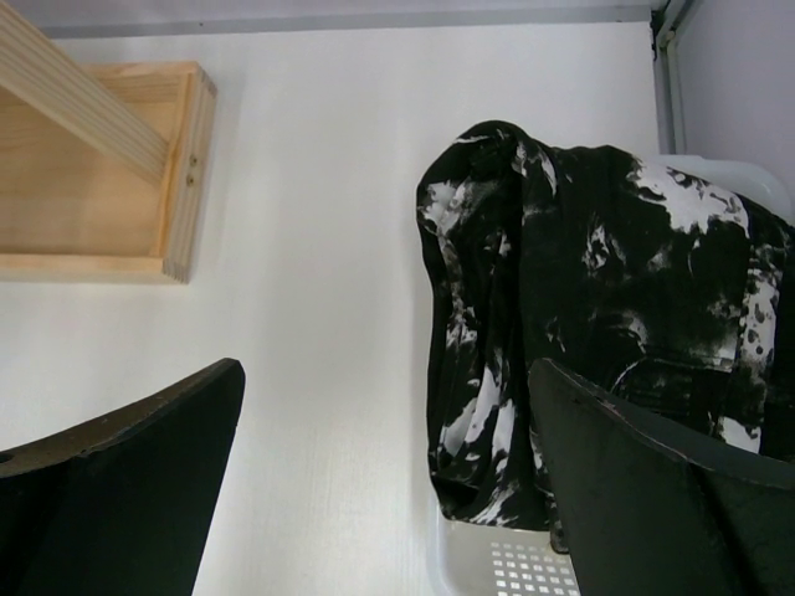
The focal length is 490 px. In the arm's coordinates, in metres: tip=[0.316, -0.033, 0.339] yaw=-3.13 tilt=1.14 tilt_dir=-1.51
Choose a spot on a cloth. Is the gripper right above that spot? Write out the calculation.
Cloth: at (603, 261)
Where the gripper would land: (423, 414)
Offset right in the image ~ 0.129 m
Offset up in the image ~ 0.096 m
Image right, in the arm's axes = (cos(yaw), sin(yaw)) = (cos(-3.13), sin(-3.13)) = (-1.000, -0.012)
Image up, in the arm's axes = (-sin(yaw), cos(yaw)) = (0.012, -1.000)
Move = offset right * image right + offset up * image up = 0.129 * (-1.000, -0.012) + 0.096 * (0.012, -1.000) = (-0.128, -0.098) m
New position = tip + move = (0.316, -0.033) + (-0.128, -0.098) = (0.188, -0.131) m
Distance to move = sqrt((-0.128)**2 + (-0.098)**2) = 0.161 m
Lined up (within 0.02 m)? 0.161 >= 0.02, so no
